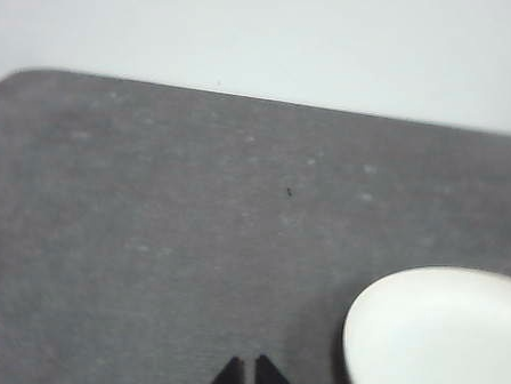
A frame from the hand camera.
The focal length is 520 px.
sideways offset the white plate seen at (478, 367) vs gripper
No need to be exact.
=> 136 mm to the right
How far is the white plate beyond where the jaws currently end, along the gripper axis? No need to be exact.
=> 164 mm
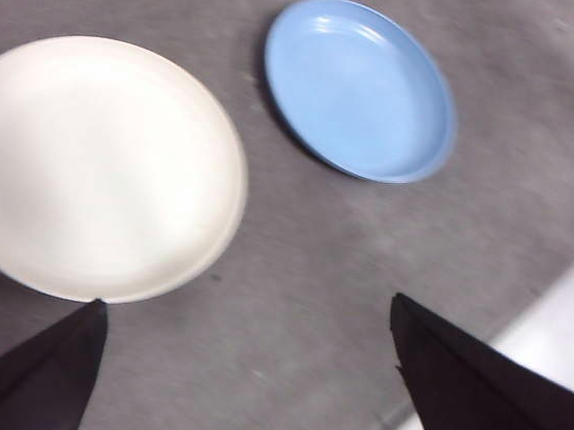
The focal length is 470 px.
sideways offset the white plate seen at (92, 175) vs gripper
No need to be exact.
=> 117 mm to the left
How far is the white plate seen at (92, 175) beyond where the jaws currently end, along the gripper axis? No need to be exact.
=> 225 mm
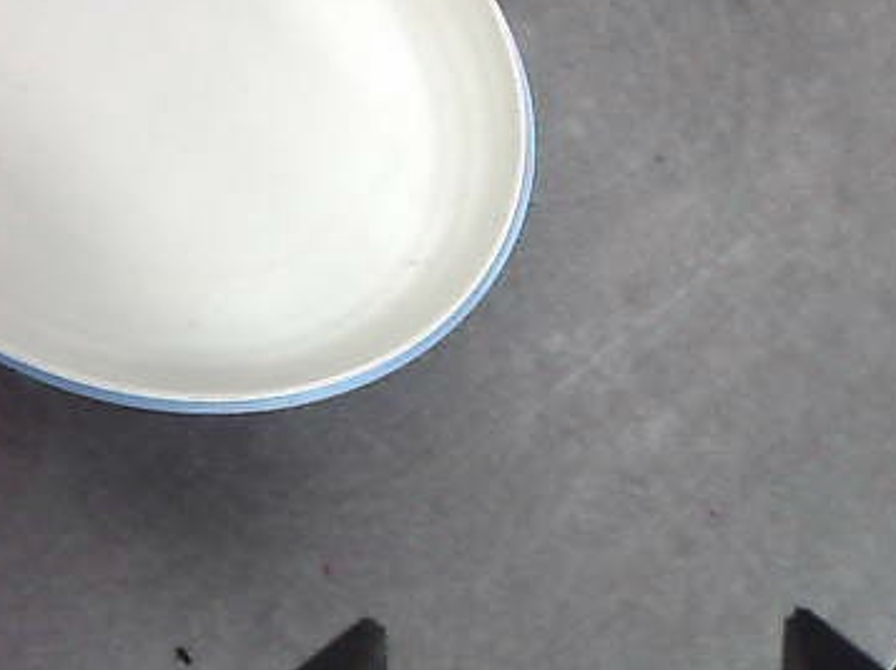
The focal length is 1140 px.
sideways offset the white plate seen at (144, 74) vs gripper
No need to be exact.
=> 130 mm to the left
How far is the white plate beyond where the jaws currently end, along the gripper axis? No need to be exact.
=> 237 mm
